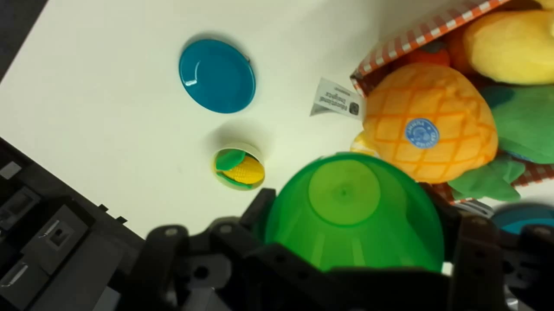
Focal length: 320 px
width of the blue disc at (216, 74):
0.099 m.
deeper object, the green cup vs the blue disc at (216, 74):
The blue disc.
3D dist the blue disc at (216, 74) to the green cup at (352, 218):
0.283 m.
